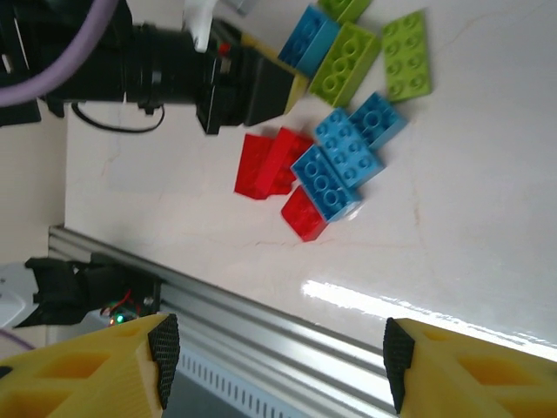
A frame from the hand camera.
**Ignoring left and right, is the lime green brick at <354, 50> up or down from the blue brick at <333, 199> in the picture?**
up

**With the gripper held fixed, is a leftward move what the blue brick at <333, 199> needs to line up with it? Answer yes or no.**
yes

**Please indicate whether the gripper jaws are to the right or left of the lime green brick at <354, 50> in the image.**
left

